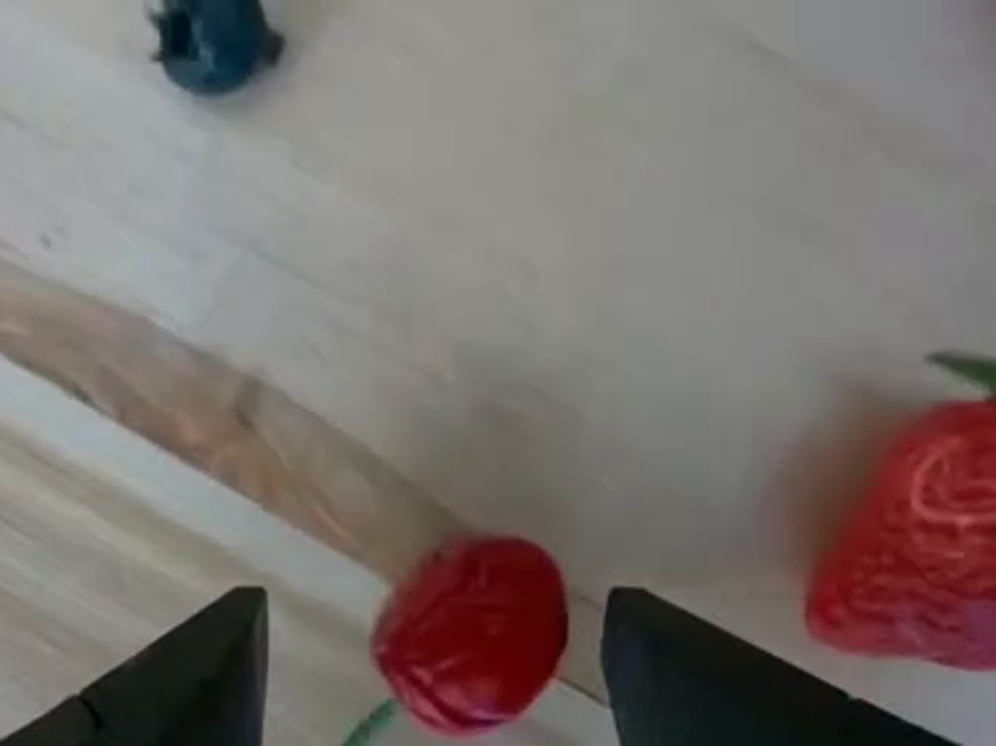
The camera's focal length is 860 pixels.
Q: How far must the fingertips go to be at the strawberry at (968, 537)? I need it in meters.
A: 0.058m
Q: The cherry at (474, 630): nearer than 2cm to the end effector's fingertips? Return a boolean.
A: True
